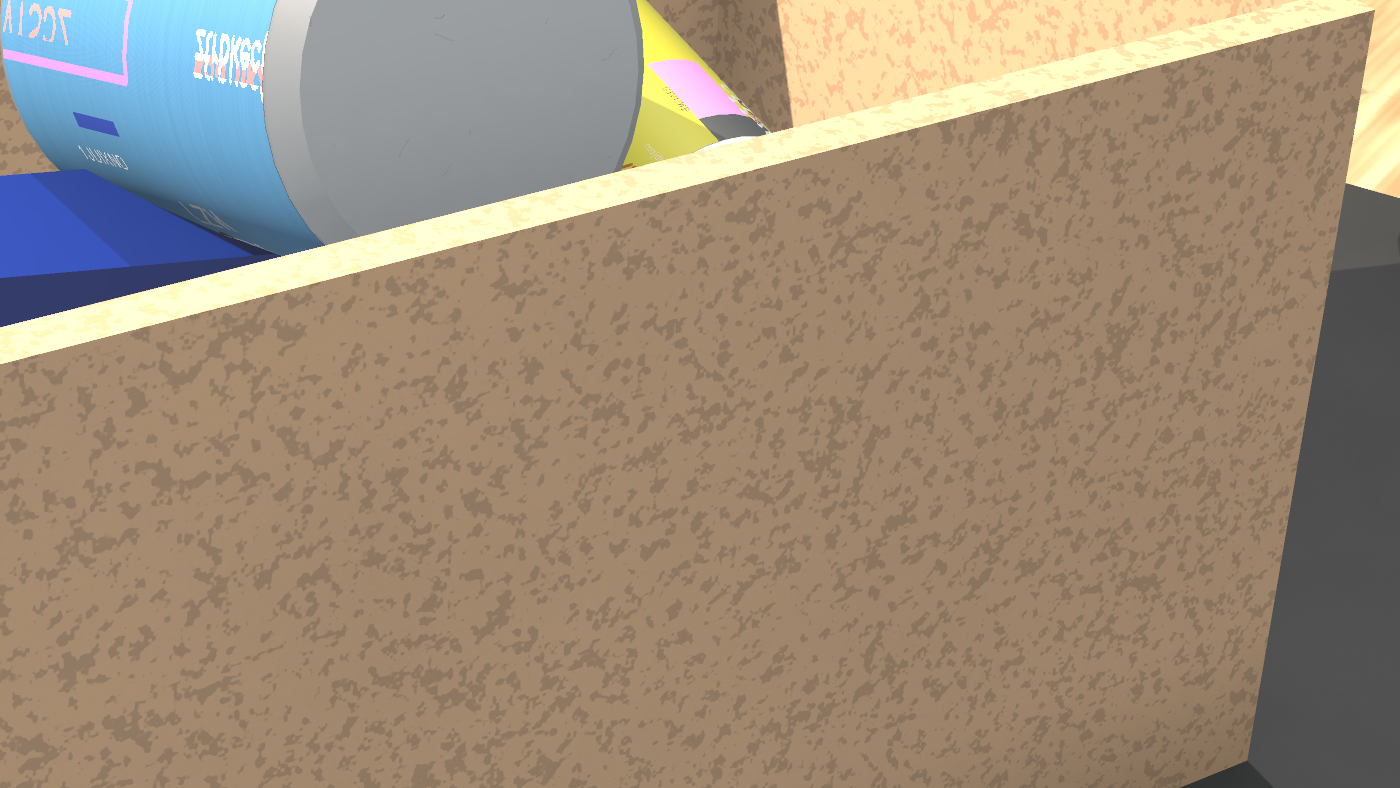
- From where the camera sits, does the spot at pixel <1119, 688> lie nearer than the spot at pixel <332, 551>? Yes or no?
- No.
- From where the camera sits, does the spot at pixel <705, 262> lie nearer than the spot at pixel <1222, 533>? Yes or no?
- Yes.
- Tell me how far into the scene the spot at pixel <33, 208> sits, measured from the camera. I need it in metres.
- Approximately 0.605 meters.
- What depth would a depth sensor at the camera report for the spot at pixel <44, 198>? I need it in metres.
- 0.609 meters or so.
- What's the distance to the spot at pixel <349, 536> from the camera position? I need it in metres.
- It's roughly 0.532 meters from the lens.
- Estimate, in the real 3D scene, the distance from the spot at pixel <1222, 533> to the spot at pixel <332, 551>. I need it in metres.
- It comes to 0.207 meters.
